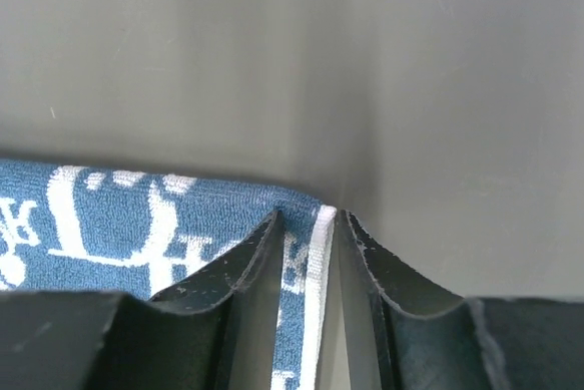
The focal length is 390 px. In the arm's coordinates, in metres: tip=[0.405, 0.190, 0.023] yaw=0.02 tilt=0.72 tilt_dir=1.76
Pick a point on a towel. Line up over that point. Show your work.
Towel: at (83, 229)
Where the gripper would land: (310, 220)
Offset right in the picture ≈ -0.089 m
Offset up in the picture ≈ -0.006 m
Picture right, in the arm's axes = (cos(yaw), sin(yaw)) = (cos(0.02), sin(0.02)) = (1.000, 0.020)
Picture up, in the arm's axes = (-sin(yaw), cos(yaw)) = (-0.020, 1.000)
Move = offset right × picture right + offset up × picture up = -0.089 × (1.000, 0.020) + (-0.006) × (-0.020, 1.000) = (-0.089, -0.008) m
New position = tip + move = (0.405, 0.190) + (-0.089, -0.008) = (0.316, 0.182) m
Distance to move = √((-0.089)² + (-0.008)²) = 0.089 m
Lined up before the move (within 0.02 m)? 0.089 ≥ 0.02, so no
